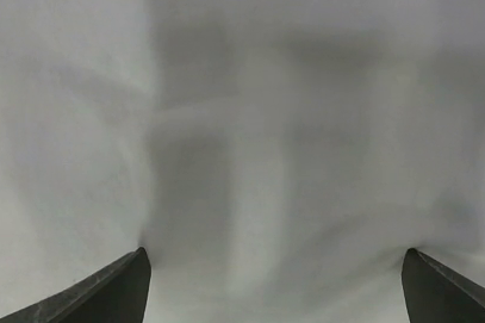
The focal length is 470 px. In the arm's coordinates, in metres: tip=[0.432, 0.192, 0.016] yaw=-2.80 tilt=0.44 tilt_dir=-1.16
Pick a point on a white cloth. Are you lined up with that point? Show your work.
White cloth: at (284, 100)
Spot straight below the gripper: (274, 258)
Offset right in the picture: about 0.003 m
Offset up in the picture: about 0.052 m
Picture right, in the arm's axes = (cos(yaw), sin(yaw)) = (cos(-2.80), sin(-2.80)) = (-0.942, -0.335)
Picture up, in the arm's axes = (-sin(yaw), cos(yaw)) = (0.335, -0.942)
Move = offset right * picture right + offset up * picture up = 0.003 * (-0.942, -0.335) + 0.052 * (0.335, -0.942) = (0.015, -0.050) m
New position = tip + move = (0.432, 0.192) + (0.015, -0.050) = (0.447, 0.142) m
Distance to move = sqrt(0.015^2 + (-0.050)^2) = 0.052 m
Lined up (within 0.02 m)? 0.052 >= 0.02, so no
